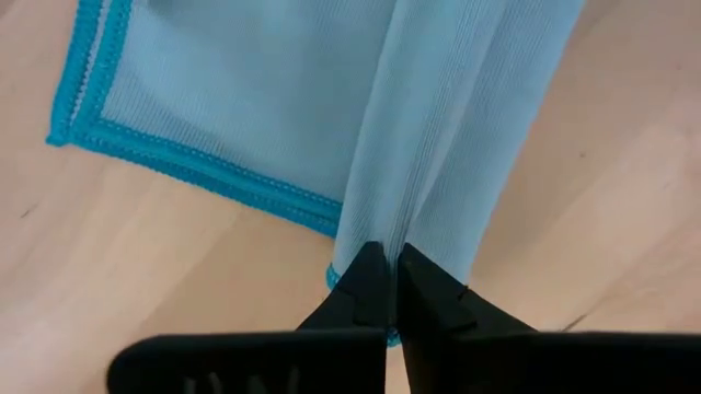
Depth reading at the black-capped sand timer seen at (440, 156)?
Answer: I can't see the black-capped sand timer here.
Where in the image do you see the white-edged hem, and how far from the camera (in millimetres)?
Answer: I'd need a view that shows the white-edged hem, and this one doesn't.
